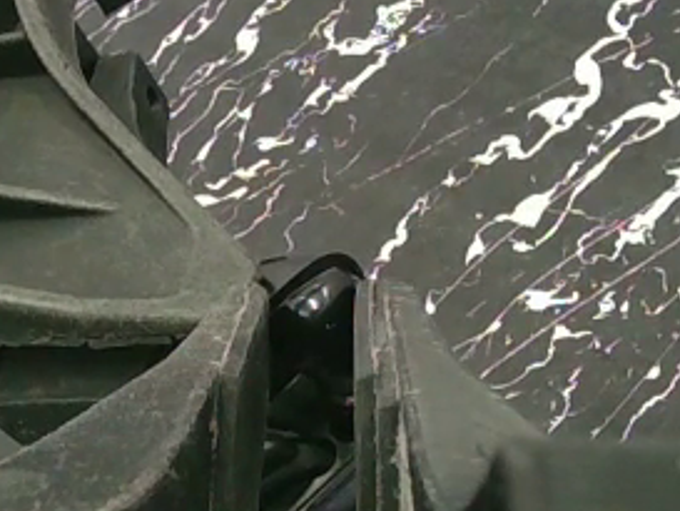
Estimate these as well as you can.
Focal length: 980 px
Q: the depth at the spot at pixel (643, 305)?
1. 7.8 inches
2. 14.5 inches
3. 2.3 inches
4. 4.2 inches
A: 2
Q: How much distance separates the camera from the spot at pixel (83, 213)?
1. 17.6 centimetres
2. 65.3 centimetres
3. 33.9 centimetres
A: 1
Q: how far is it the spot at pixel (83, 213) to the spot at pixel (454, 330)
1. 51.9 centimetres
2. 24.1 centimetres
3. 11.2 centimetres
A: 2
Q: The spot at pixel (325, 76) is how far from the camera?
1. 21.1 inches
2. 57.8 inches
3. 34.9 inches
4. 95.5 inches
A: 1
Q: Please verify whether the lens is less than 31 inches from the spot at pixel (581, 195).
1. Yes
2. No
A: 1
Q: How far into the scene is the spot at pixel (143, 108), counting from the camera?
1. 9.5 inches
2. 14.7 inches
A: 1
